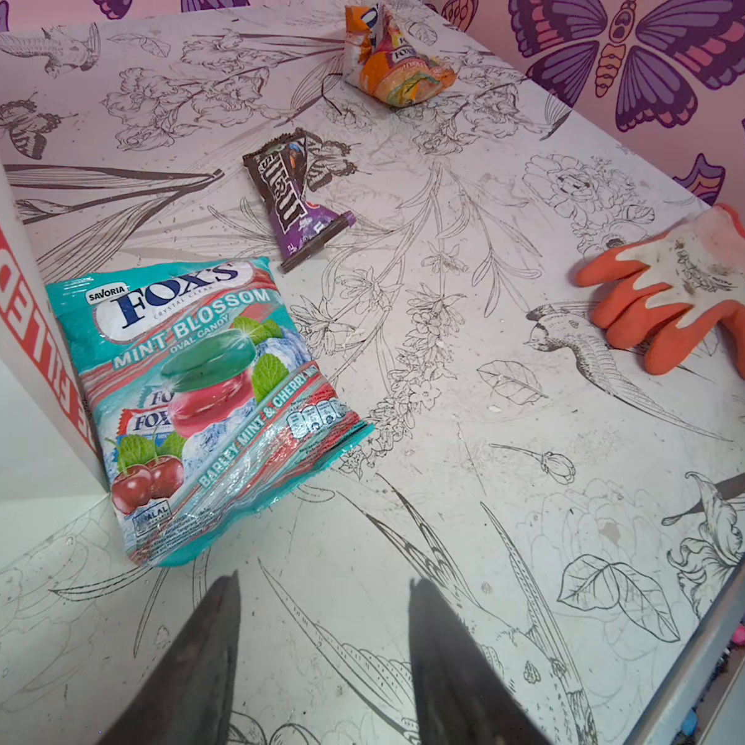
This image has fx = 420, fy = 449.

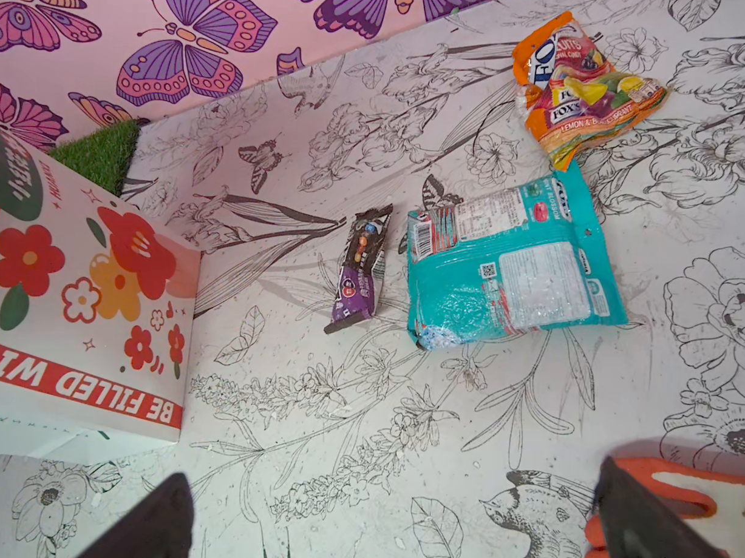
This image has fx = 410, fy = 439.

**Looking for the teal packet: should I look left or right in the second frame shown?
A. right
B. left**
A. right

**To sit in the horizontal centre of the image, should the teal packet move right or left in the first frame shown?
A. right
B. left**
A. right

